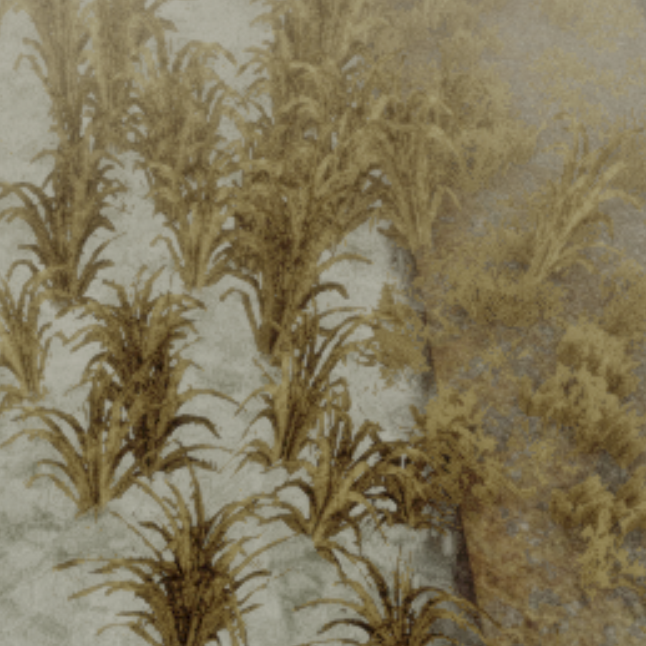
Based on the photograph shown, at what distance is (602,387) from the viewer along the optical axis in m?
5.61

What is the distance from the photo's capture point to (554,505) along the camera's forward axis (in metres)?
5.31

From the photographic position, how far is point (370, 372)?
6436 mm

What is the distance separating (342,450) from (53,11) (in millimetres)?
4707

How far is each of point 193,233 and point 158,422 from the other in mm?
1636

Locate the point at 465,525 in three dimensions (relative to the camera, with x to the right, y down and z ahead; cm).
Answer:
(98, 141, 545)

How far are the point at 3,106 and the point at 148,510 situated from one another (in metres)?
4.49

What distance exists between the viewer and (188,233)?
5679mm

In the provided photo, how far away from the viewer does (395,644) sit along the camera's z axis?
421 centimetres

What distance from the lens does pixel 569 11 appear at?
993 cm

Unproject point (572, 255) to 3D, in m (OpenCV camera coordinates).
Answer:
(2.03, -0.53, 6.56)

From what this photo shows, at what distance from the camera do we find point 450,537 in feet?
17.8

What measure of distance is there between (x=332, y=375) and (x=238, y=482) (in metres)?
1.25

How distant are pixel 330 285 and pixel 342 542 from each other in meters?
1.78

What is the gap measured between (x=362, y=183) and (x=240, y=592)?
379 centimetres

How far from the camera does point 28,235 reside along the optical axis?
6734 millimetres

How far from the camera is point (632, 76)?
9694mm

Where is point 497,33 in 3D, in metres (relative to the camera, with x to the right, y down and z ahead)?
(2.07, -3.40, 9.71)
